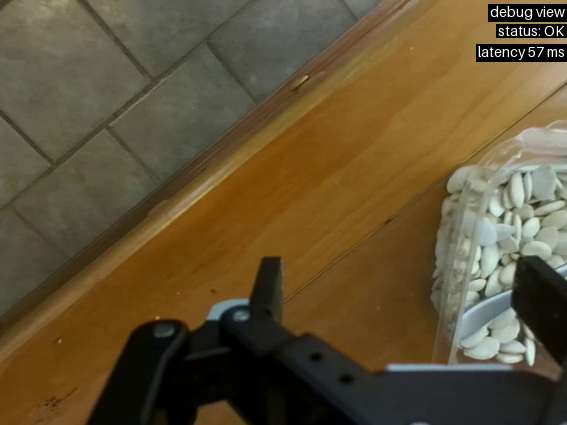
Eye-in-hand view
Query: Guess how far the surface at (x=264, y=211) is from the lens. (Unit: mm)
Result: 250 mm.
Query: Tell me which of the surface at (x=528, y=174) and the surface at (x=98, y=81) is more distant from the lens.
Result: The surface at (x=98, y=81).
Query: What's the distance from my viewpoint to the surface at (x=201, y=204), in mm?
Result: 245 mm.
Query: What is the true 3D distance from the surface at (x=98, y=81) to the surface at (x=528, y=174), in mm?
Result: 1020 mm.
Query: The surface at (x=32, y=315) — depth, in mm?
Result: 264 mm.
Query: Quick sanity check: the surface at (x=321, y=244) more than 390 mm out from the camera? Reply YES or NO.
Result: NO.
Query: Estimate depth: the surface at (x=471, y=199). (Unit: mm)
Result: 239 mm.
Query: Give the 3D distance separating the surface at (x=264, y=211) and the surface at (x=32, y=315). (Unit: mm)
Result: 148 mm.
